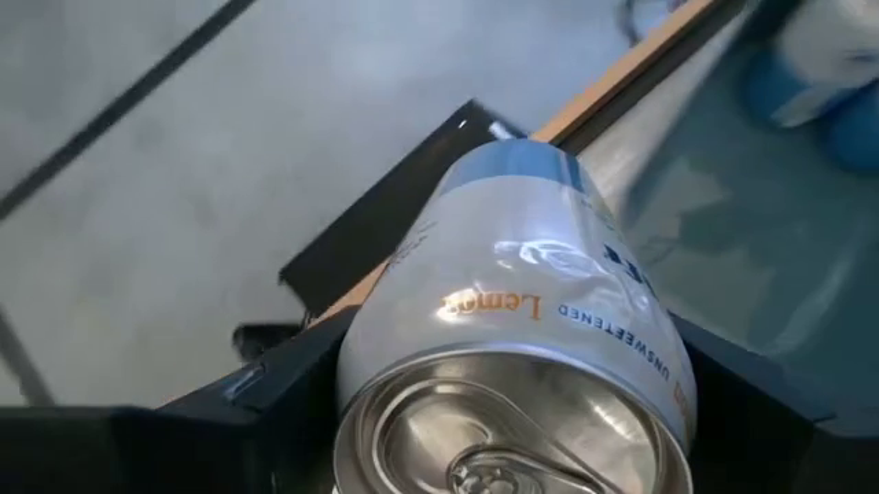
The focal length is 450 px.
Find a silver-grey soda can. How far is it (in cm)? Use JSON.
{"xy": [517, 389], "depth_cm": 7.1}
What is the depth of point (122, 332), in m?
1.38
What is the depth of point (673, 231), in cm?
34.5
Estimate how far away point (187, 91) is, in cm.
148.8
